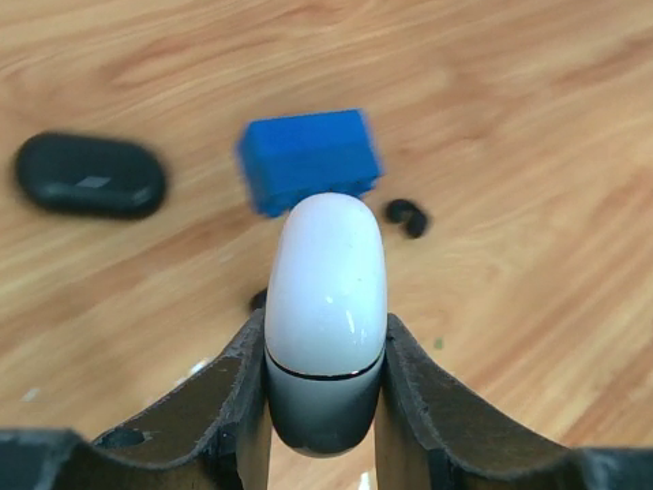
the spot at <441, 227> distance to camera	352 mm.
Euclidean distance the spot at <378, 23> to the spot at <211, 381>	330 mm.
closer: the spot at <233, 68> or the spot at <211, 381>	The spot at <211, 381>.
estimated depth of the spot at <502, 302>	352 mm.
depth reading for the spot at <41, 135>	259 mm.
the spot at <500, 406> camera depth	331 mm.
